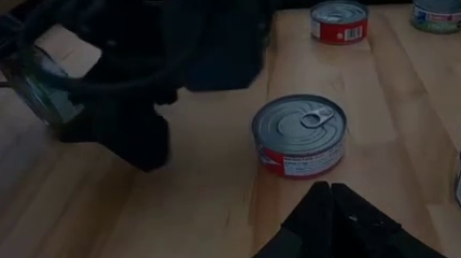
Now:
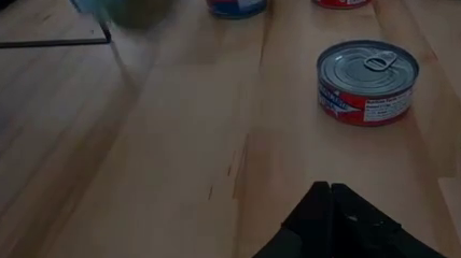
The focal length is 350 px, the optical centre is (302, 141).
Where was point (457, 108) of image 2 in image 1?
[444, 139]
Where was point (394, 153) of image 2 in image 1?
[389, 182]
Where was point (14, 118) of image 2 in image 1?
[46, 153]
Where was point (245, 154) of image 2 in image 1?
[256, 184]
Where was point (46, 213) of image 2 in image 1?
[83, 240]
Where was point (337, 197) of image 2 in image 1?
on the gripper
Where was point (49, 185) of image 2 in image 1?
[82, 215]
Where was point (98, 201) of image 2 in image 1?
[128, 229]
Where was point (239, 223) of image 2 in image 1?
[254, 247]
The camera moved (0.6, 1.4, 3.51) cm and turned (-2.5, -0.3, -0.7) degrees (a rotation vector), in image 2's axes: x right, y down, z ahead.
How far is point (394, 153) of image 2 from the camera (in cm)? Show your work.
Same point in image 1: (389, 182)
Lens distortion: small
Without the rotation = (389, 182) rotated by (2.5, 0.3, 0.7) degrees = (390, 168)
Disparity in y = 168 − 153 = 15 px
Pixels from centre = 168 − 141 = 27 px
Depth = (focal length × move down − pixels from centre × move ahead) ÷ disparity = (350 × 1.4 − 27 × 3.51) ÷ 15 = (490 − 94.77) ÷ 15 = 395.23 ÷ 15 = 26.3 cm
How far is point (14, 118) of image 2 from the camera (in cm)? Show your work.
Same point in image 1: (46, 153)
Lens distortion: small
Without the rotation = (46, 153) rotated by (2.5, 0.3, 0.7) degrees = (49, 135)
Disparity in x = 49 − 14 = 35 px
Pixels from centre = 49 − 302 = -253 px
Depth = (focal length × move right − pixels from centre × move ahead) ÷ disparity = (350 × 0.6 − (-253) × 3.51) ÷ 35 = (210 − (-888.03)) ÷ 35 = 1098.03 ÷ 35 = 31.4 cm
